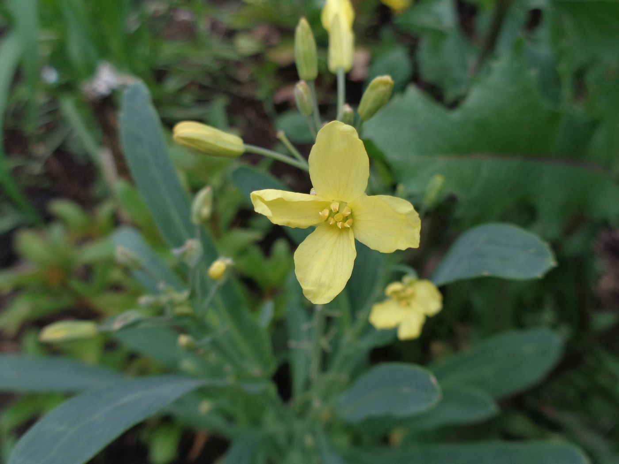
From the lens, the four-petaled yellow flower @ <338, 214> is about 4.5 inches away.
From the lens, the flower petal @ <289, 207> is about 4.3 inches away.
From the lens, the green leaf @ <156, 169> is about 5.9 inches away.
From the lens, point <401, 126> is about 6.3 inches away.
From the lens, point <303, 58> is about 5.0 inches away.
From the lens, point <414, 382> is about 5.4 inches away.
